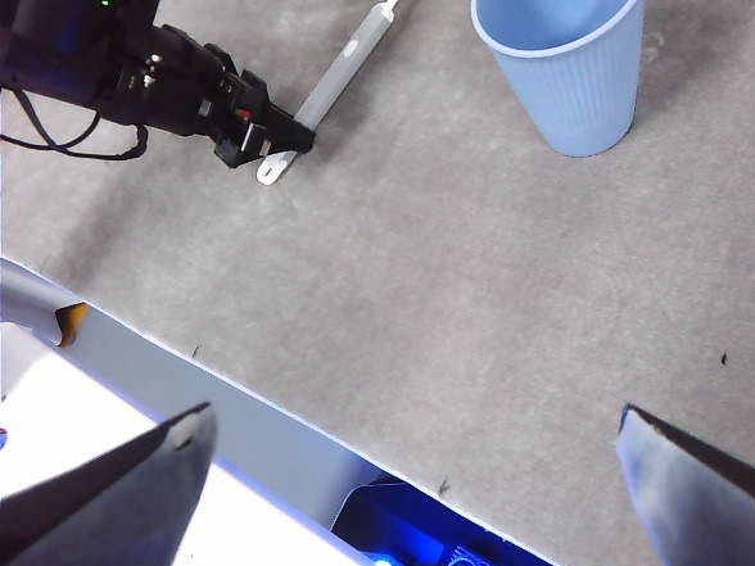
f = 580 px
Please state the horizontal and vertical adjustment that aligns the gripper's axis with the cup. Right by 2.7 inches / up by 3.3 inches.
Robot, how far forward along the approach axis is the cup from your fingertips? 6.7 inches.
